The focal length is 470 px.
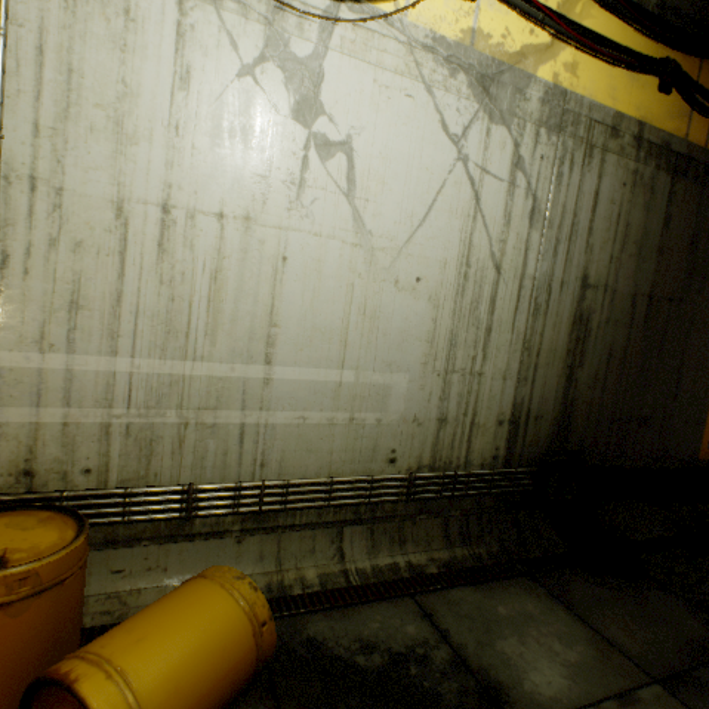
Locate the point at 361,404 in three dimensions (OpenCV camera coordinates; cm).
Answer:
(9, 51, 482)

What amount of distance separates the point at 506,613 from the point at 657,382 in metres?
4.08

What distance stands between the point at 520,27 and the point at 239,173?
336cm

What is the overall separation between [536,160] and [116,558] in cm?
568

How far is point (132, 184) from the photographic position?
3.72 m

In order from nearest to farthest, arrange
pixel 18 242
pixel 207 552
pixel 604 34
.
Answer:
pixel 18 242 → pixel 207 552 → pixel 604 34

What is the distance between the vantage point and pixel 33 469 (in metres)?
3.83

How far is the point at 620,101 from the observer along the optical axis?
5432mm

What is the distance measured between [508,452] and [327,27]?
15.8ft

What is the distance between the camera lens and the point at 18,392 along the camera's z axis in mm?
3695

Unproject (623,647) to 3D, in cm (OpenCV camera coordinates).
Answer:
(244, 264, 423)

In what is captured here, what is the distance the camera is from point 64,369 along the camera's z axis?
3.78 m

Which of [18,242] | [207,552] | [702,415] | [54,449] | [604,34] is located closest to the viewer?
[18,242]

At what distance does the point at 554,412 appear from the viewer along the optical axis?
5.88 meters

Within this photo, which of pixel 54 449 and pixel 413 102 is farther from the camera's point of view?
pixel 413 102

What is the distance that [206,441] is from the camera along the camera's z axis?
14.1 ft

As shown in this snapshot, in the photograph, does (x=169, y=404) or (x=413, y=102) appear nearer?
(x=169, y=404)

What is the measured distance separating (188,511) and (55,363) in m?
1.65

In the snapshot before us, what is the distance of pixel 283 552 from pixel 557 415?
12.0ft

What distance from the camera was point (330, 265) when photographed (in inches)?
175

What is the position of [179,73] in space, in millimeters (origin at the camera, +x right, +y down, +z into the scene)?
(-1355, -2197, 3703)

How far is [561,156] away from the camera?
5.24 m

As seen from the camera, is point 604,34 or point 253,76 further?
point 604,34
